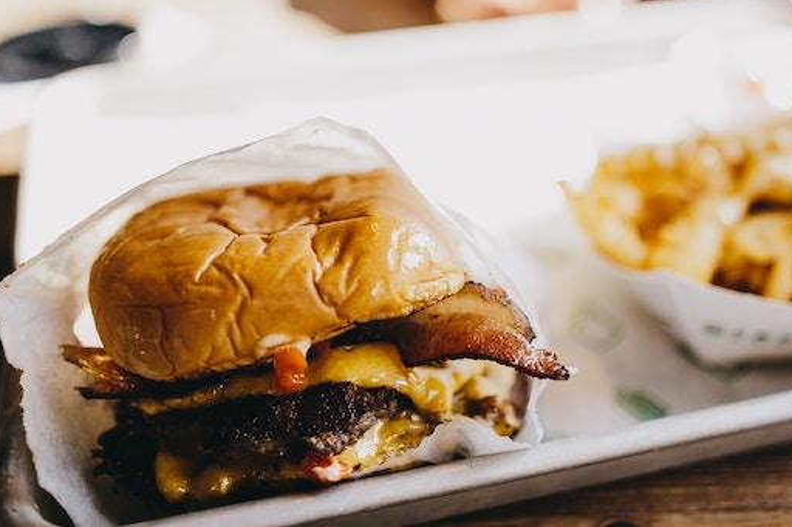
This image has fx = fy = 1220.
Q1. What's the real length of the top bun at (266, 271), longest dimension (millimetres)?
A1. 96 mm

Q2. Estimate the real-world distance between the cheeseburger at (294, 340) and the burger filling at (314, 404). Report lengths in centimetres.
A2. 1.9 cm

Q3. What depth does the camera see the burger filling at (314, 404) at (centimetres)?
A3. 32.6 cm

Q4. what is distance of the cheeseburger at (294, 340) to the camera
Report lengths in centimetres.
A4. 31.9 cm

